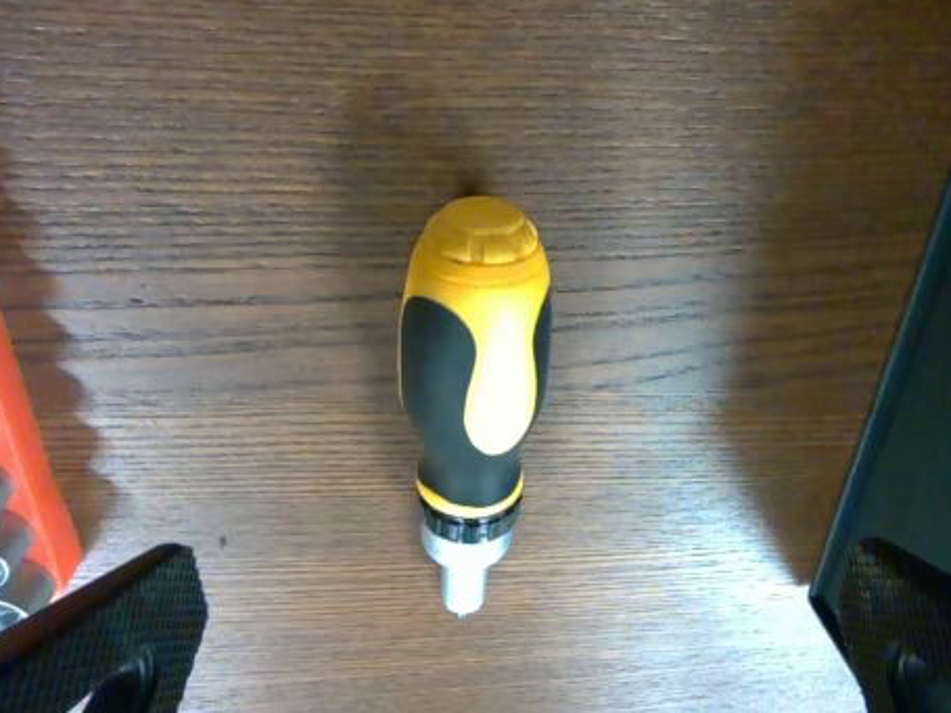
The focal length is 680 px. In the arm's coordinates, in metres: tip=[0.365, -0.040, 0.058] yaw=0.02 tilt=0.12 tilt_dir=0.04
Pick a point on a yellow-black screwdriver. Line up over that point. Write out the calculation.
Yellow-black screwdriver: pixel (475, 316)
Spot straight below the gripper: (498, 424)
Error right in the picture ≈ -0.004 m
Error up in the picture ≈ 0.023 m
Picture right, in the arm's axes = (cos(yaw), sin(yaw)) = (cos(0.02), sin(0.02)) = (1.000, 0.020)
Picture up, in the arm's axes = (-sin(yaw), cos(yaw)) = (-0.020, 1.000)
Move = error right * picture right + error up * picture up = -0.004 * (1.000, 0.020) + 0.023 * (-0.020, 1.000) = (-0.004, 0.023) m
Target = tip + move = (0.365, -0.040) + (-0.004, 0.023) = (0.361, -0.017) m
Distance to move = sqrt((-0.004)^2 + 0.023^2) = 0.023 m
Lined up already (within 0.02 m)? 0.023 >= 0.02, so no
